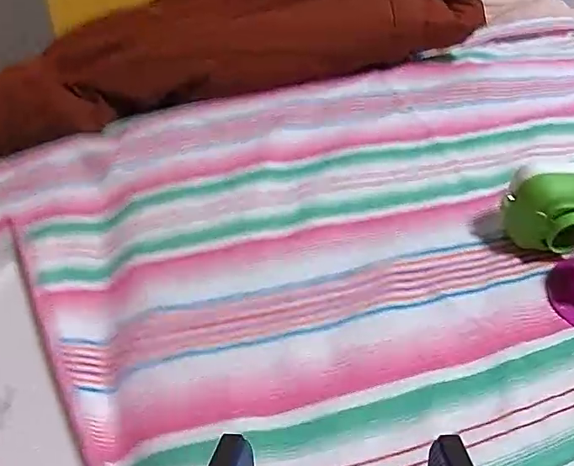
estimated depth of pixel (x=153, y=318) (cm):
25
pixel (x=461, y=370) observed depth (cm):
22
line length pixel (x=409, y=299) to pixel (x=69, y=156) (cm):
29
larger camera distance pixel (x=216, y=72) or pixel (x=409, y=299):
pixel (x=216, y=72)
